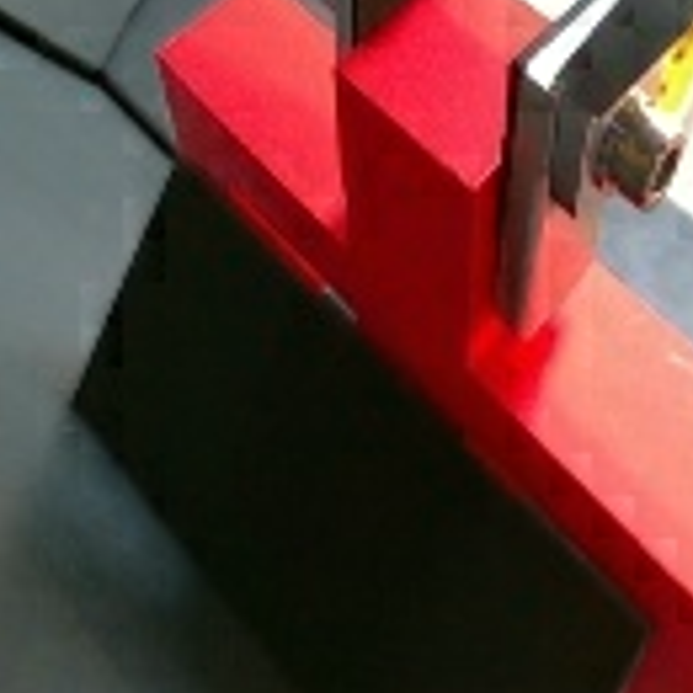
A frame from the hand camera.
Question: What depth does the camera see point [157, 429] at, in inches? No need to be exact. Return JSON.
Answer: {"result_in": 7}

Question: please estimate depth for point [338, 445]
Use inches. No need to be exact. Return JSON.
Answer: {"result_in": 6}

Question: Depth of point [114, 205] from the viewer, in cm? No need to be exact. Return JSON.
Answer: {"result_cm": 34}

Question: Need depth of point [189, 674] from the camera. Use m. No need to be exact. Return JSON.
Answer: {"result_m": 0.14}

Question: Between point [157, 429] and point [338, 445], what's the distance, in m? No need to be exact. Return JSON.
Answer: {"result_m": 0.04}

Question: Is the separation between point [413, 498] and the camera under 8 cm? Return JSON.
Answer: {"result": false}

